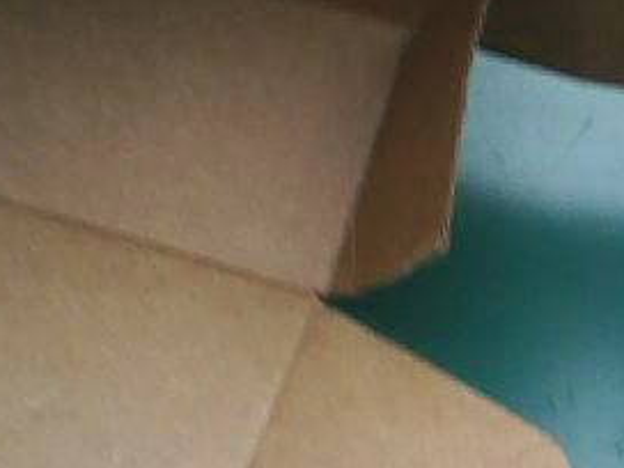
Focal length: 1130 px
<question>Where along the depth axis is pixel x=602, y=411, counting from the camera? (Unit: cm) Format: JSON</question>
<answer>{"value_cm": 34.8}</answer>
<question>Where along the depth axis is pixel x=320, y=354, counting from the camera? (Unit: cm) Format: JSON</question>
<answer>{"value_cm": 36.2}</answer>
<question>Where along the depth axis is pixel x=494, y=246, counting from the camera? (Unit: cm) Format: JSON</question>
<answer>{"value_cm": 38.6}</answer>
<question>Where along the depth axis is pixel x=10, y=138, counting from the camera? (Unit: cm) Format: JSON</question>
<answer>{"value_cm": 39.2}</answer>
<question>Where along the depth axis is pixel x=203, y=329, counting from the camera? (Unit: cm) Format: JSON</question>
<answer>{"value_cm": 36.5}</answer>
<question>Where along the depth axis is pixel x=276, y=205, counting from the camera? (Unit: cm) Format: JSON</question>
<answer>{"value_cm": 37.5}</answer>
